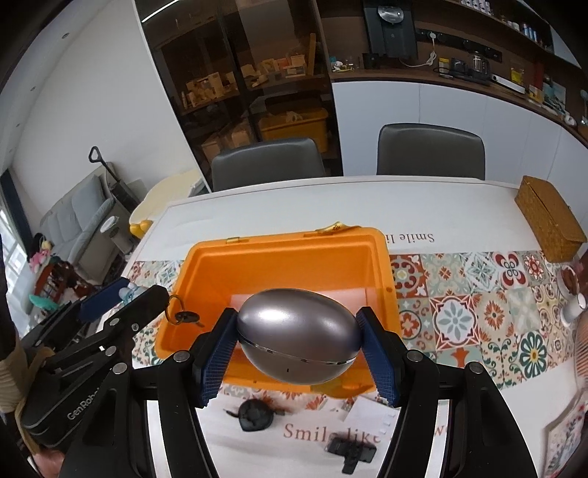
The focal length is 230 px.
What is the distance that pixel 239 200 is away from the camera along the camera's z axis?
26.19 inches

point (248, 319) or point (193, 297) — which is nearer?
point (248, 319)

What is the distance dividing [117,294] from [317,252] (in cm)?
24.9

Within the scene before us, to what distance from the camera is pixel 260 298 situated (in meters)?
0.101

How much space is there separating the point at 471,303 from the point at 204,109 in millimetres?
1528

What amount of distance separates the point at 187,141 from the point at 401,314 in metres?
1.337

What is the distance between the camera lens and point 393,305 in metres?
0.217

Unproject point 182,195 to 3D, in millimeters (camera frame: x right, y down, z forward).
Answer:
(-755, -381, 1321)

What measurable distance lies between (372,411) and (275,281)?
26.1 centimetres

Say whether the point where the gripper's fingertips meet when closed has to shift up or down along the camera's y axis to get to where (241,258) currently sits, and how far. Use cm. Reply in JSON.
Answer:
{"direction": "up", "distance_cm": 2.9}

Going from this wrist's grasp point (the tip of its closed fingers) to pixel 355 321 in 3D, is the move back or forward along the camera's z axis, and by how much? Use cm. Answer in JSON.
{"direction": "back", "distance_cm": 3.1}

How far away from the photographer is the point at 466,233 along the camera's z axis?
0.418m

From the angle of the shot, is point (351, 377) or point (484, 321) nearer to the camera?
point (351, 377)

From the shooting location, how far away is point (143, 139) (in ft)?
4.417

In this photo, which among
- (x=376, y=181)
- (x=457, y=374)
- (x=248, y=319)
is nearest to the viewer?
(x=457, y=374)

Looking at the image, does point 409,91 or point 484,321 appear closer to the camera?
point 484,321

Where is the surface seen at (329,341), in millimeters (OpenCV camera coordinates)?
(13, 37, 89)

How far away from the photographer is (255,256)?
13.10 inches

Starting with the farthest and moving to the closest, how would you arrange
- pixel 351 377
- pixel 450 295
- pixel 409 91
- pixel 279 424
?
pixel 409 91 > pixel 450 295 > pixel 279 424 > pixel 351 377

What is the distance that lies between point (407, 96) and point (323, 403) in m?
1.103

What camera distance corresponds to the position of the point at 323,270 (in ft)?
1.130

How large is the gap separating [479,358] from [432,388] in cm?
35.7

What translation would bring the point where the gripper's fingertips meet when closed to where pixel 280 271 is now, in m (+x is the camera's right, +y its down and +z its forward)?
(-0.027, -0.007, 0.228)

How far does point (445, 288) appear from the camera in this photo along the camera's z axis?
35.5 cm

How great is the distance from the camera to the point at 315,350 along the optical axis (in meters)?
0.088

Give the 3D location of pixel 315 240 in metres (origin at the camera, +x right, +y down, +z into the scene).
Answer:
(0.024, -0.018, 0.303)

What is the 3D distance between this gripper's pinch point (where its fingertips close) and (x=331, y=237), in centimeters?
18.3
